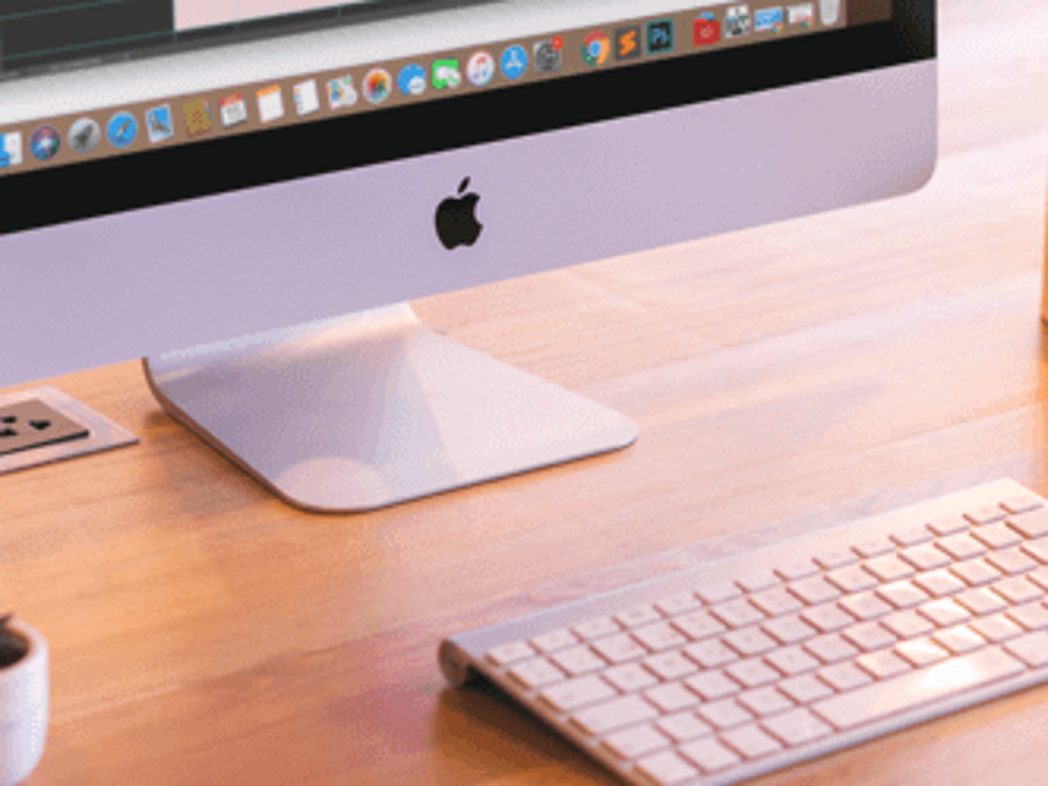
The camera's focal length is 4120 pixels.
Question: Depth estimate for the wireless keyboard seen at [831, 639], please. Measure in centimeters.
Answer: 149.7cm.

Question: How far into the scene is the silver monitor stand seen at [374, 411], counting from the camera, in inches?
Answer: 65.8in.

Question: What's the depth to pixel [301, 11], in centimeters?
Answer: 159.4cm.

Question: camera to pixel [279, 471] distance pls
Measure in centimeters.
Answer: 162.5cm.

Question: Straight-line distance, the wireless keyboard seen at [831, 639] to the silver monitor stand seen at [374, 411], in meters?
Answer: 0.251m.

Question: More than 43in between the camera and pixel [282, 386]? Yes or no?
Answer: Yes.

